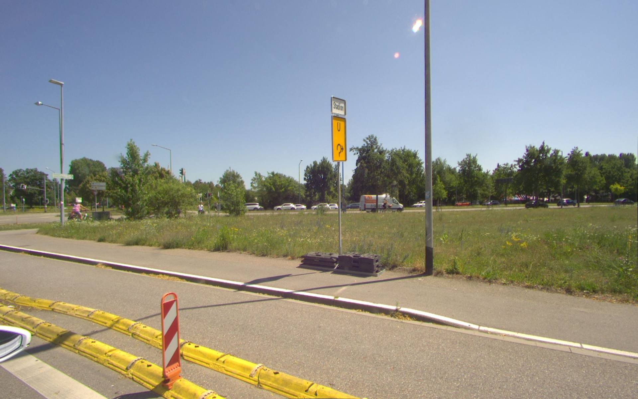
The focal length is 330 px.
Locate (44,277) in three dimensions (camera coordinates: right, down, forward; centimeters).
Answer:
(-610, 153, 723)

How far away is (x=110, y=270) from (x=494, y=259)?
9.04 metres

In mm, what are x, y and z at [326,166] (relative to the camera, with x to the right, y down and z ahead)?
(1576, -8046, 69040)

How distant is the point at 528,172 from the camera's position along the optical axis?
5469 cm

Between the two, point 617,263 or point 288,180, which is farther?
point 288,180

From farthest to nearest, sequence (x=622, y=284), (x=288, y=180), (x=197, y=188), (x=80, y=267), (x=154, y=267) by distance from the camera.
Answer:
(x=288, y=180), (x=197, y=188), (x=80, y=267), (x=154, y=267), (x=622, y=284)

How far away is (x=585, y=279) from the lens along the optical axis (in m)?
5.67

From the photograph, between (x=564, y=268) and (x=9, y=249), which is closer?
(x=564, y=268)

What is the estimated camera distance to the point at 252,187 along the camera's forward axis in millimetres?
70832

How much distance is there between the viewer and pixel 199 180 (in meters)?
59.5

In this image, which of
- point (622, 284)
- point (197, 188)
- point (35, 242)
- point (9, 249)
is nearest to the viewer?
point (622, 284)

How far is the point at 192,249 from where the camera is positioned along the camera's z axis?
1037 cm

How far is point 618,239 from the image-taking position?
8472 millimetres

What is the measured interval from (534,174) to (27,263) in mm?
60865

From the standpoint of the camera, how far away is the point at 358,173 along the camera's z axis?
45.0 m

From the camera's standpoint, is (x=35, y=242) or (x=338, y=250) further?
(x=35, y=242)

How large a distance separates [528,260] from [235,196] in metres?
28.6

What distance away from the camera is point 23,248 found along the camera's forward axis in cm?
1168

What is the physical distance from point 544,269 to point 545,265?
1.81ft

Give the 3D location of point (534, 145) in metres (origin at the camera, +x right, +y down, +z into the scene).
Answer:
(36.30, -9.70, 55.11)

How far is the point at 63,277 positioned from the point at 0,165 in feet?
61.6

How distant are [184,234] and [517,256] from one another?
985 cm

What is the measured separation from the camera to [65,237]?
14.6 metres
